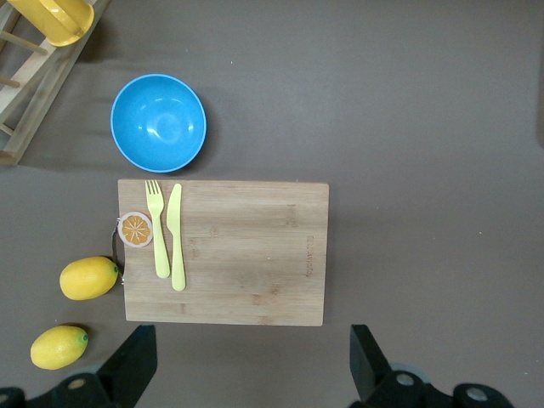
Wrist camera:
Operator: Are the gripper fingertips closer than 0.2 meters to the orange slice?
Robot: No
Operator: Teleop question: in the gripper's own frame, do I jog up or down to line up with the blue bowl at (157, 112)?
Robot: Up
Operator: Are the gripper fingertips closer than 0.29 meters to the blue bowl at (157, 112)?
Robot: No
